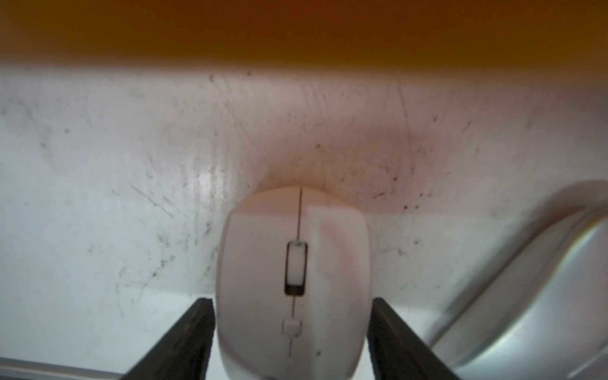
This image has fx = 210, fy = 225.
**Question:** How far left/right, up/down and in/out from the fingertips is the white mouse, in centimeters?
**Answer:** You'd move 0.2 cm to the left, 2.7 cm up and 1.2 cm back.

